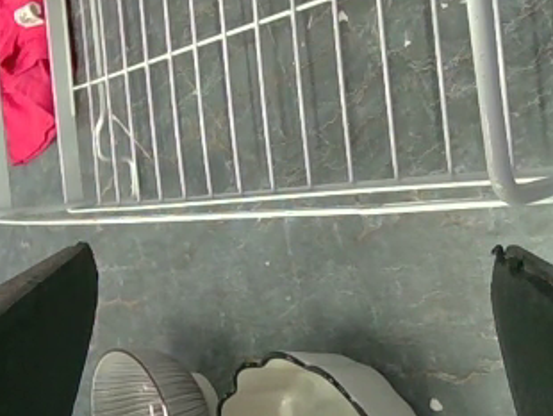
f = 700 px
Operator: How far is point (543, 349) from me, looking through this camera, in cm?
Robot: Close to 11.8 cm.
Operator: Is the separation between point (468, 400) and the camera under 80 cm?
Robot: yes
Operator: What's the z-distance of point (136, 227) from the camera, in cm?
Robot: 54.8 cm from the camera.
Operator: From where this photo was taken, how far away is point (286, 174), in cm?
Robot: Close to 40.9 cm.
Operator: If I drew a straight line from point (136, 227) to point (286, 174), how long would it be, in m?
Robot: Roughly 0.184 m in a straight line.
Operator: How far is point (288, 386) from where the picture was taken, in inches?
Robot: About 14.6 in.
